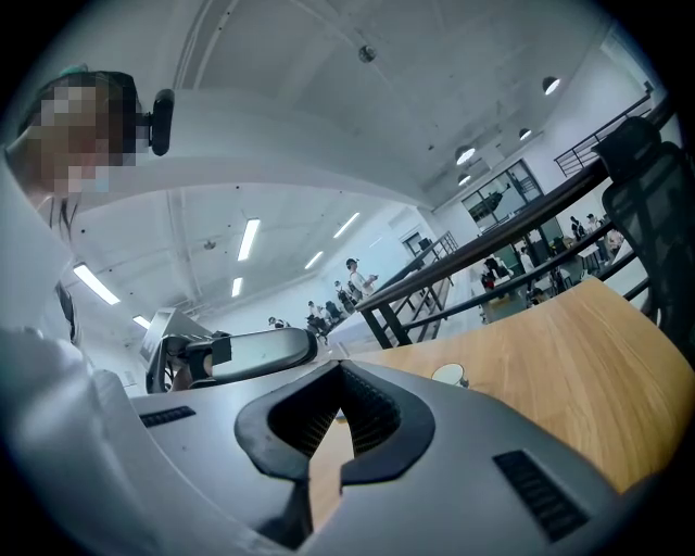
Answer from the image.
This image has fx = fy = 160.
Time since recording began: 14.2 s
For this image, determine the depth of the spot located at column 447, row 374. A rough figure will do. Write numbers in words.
Thirty-one centimetres

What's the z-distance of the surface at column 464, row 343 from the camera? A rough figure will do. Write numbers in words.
Forty-seven centimetres

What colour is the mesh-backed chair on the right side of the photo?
The chair is black.

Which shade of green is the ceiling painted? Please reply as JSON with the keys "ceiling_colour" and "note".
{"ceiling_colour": "white", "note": "The ceiling is not green; it looks white or pale grey."}

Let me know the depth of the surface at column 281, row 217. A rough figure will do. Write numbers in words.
Three hundred ninety-eight centimetres

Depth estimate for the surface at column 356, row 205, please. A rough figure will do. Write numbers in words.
Five hundred ten centimetres

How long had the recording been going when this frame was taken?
The recording had been going for 14.2 seconds.

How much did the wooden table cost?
Can't tell from the photo.

